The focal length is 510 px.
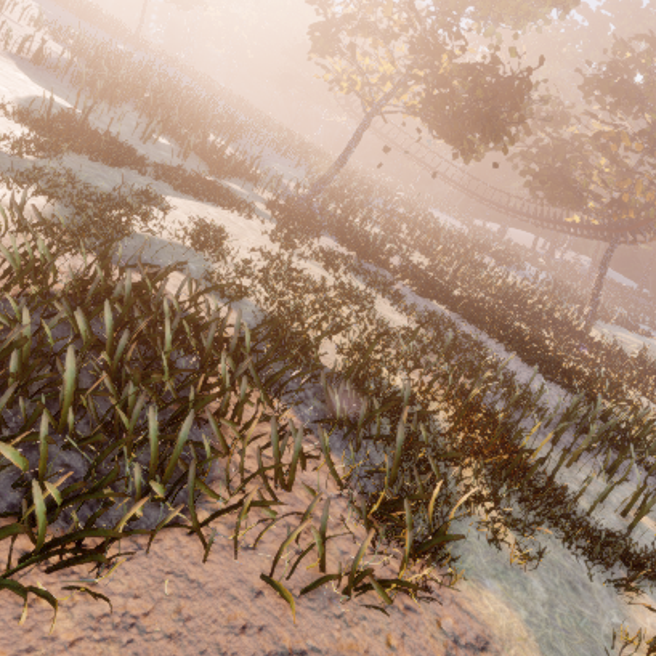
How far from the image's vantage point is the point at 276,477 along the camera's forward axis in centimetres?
589

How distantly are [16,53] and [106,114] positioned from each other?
413 cm

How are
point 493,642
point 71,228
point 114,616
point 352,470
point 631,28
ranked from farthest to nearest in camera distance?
point 631,28
point 71,228
point 352,470
point 493,642
point 114,616

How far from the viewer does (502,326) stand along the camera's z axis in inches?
785

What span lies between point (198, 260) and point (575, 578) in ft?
29.3

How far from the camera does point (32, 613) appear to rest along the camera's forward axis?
3663 mm

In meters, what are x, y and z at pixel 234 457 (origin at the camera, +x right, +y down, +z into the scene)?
(-1.06, 1.44, 6.11)

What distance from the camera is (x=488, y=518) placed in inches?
301

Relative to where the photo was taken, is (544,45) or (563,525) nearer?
(563,525)

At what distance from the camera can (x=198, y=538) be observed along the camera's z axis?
16.0 ft

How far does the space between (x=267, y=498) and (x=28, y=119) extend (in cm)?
1269

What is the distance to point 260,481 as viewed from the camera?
5952mm

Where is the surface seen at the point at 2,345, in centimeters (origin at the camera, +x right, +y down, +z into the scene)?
(-310, 14, 498)

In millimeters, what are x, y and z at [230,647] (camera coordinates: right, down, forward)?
(-728, 2345, 4164)

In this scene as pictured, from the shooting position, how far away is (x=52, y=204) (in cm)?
998

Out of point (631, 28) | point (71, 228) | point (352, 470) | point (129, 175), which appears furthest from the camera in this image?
point (631, 28)

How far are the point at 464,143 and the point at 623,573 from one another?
20.2 metres

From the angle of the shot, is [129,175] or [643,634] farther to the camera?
[129,175]

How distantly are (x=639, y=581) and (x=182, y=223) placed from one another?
1168 cm

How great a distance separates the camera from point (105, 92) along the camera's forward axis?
18860 mm

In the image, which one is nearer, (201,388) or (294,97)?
(201,388)

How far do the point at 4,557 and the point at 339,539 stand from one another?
313 centimetres

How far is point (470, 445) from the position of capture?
9.10m
